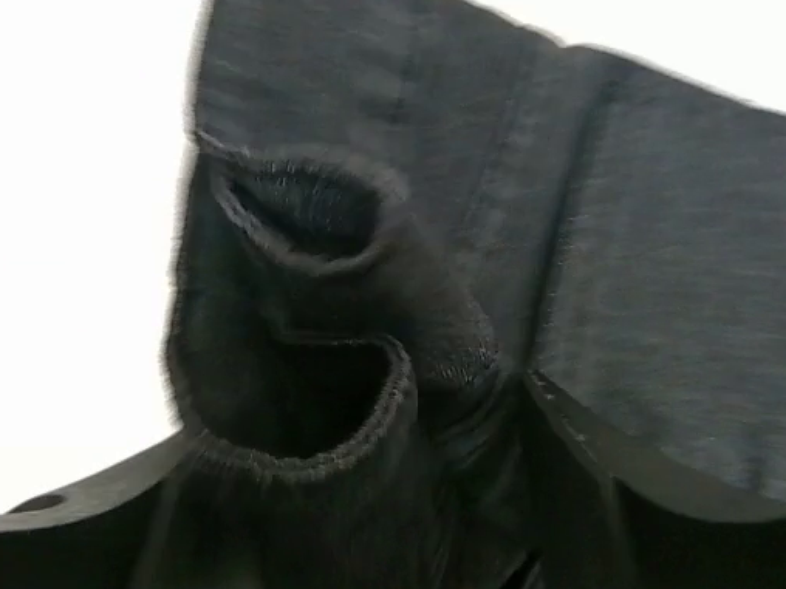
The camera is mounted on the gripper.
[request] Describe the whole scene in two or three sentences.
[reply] Dark grey or black cloth fills most of the view, with long seams running through its upper part and rounded, open folds on the left. Dark parts that look like the gripper's fingers reach in from the lower left and lower right, close to where the cloth is bunched up. The surface behind is plain white, and no other objects can be made out.
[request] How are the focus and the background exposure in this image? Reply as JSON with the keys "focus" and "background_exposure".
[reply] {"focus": "soft and somewhat blurry", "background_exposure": "very bright, washed out to white"}
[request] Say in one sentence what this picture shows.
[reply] A close-up of dark, denim-like fabric with stitched seams and curled folds, lying against a bright white background, with dark gripper parts at the bottom edge.
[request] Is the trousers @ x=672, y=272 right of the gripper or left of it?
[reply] right
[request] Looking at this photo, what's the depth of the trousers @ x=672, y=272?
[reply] approximately 6.9 inches
